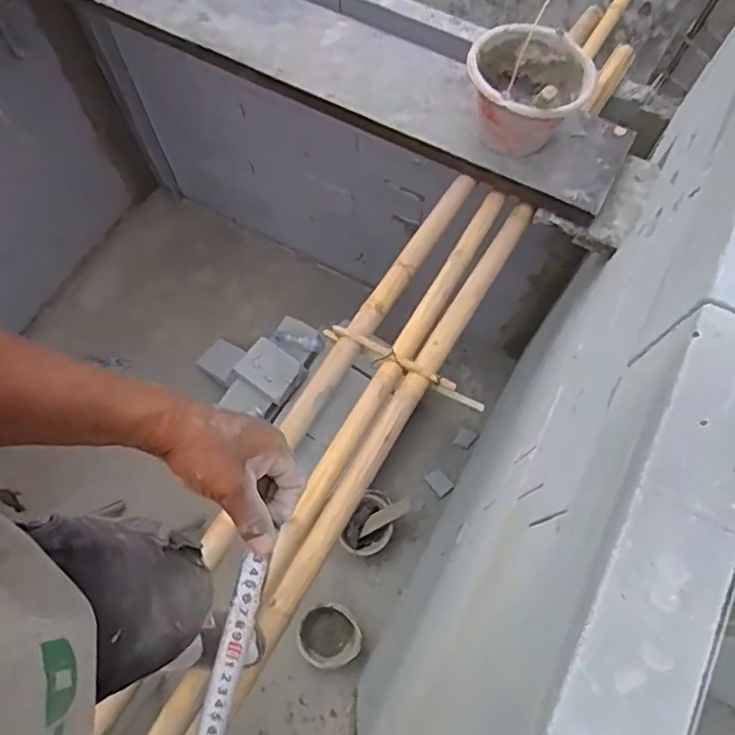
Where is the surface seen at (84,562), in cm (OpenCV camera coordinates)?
(-25.3, 17.5, 51.9)

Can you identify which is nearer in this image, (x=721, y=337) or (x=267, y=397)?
(x=721, y=337)

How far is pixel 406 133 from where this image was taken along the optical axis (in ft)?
5.17

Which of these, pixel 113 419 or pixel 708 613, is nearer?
pixel 113 419

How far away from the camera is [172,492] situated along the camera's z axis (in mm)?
1455

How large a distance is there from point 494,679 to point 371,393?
0.76 metres

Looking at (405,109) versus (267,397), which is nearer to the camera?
(405,109)

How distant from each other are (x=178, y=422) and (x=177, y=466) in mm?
30

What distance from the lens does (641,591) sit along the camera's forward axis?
0.50 m

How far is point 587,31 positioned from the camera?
6.240ft

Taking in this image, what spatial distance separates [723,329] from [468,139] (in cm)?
110.9

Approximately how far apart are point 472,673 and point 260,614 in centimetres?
54.4

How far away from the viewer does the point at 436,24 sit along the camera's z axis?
1.94 m

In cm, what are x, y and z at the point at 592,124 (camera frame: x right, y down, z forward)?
(61.7, -66.4, 158.9)

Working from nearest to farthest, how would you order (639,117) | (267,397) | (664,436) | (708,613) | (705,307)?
(708,613) → (664,436) → (705,307) → (639,117) → (267,397)

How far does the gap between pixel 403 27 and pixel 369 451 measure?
1481 millimetres

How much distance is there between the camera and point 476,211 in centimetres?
163.0

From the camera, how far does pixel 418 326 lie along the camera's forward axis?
1.45m

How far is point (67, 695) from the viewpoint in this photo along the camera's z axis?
32.4cm

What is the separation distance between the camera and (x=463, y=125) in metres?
1.54

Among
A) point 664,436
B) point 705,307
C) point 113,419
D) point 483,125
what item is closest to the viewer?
point 113,419

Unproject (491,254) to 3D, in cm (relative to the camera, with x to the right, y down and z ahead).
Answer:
(32.4, -29.5, 151.2)

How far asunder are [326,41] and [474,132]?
0.50m
